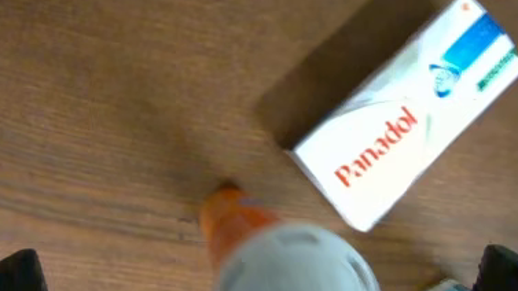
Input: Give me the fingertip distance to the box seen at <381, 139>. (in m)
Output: approximately 0.126 m
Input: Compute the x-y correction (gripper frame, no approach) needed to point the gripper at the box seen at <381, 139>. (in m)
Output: right by 0.054 m / down by 0.029 m
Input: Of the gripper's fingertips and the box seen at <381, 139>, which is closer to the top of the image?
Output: the box seen at <381, 139>
